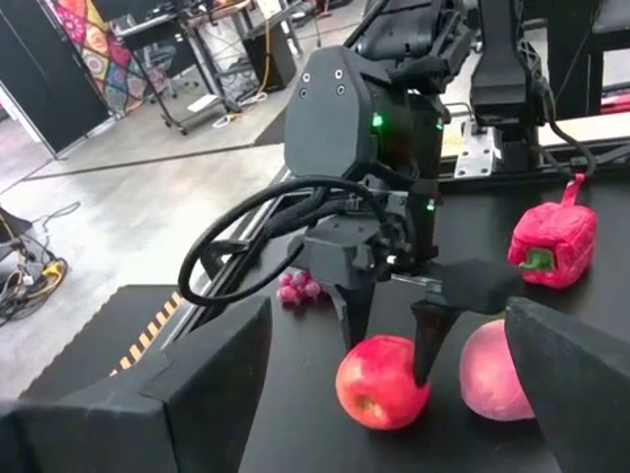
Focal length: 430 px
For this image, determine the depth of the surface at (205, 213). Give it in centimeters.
Approx. 268.7 centimeters
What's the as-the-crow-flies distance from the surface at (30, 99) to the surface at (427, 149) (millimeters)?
Approx. 5209 millimeters
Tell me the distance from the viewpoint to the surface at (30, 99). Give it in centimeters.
Approx. 444.2 centimeters
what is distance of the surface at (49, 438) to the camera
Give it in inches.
Approx. 1.6 inches
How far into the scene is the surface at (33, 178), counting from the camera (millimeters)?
Approx. 4558 millimeters
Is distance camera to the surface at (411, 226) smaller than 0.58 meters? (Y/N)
Y
